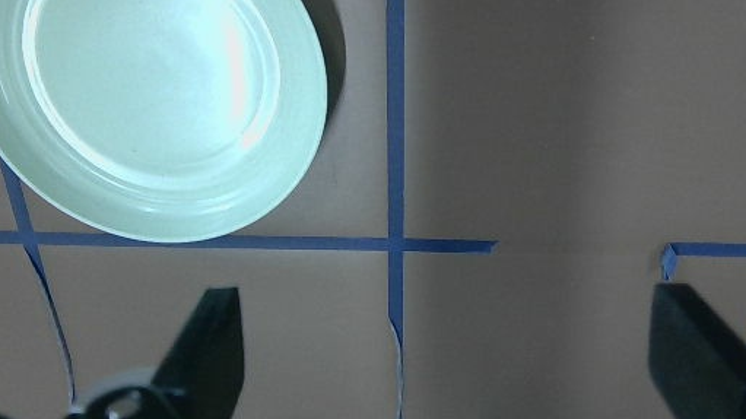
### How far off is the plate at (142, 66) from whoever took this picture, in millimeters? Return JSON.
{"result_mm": 379}

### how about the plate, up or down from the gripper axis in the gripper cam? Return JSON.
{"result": "up"}

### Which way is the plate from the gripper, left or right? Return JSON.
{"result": "left"}

